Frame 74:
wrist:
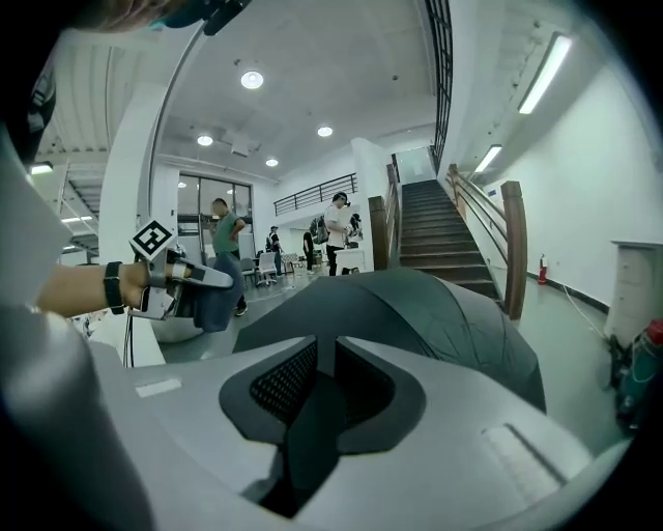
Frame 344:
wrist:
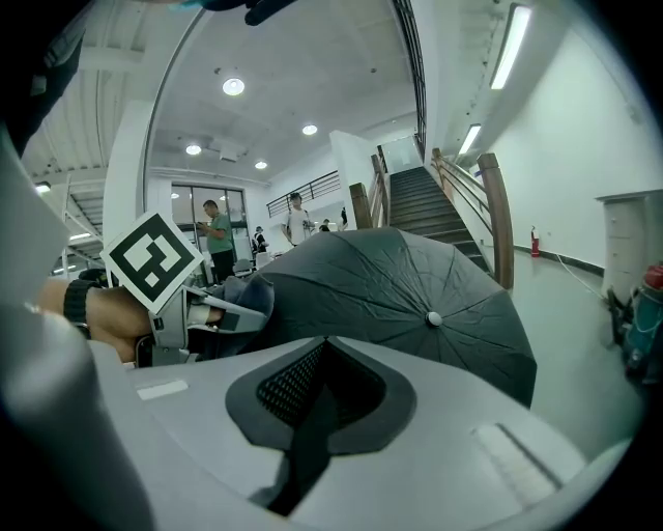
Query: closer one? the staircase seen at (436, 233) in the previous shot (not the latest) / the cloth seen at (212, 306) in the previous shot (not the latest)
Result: The cloth.
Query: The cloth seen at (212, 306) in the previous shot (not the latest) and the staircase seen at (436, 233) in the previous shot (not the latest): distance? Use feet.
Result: About 9.5 feet.
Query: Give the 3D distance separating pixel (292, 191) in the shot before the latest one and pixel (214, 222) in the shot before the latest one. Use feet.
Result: About 12.8 feet.
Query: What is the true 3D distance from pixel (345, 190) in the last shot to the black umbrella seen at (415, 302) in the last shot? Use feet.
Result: About 5.5 feet.
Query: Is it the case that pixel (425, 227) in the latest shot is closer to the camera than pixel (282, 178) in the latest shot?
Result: Yep.
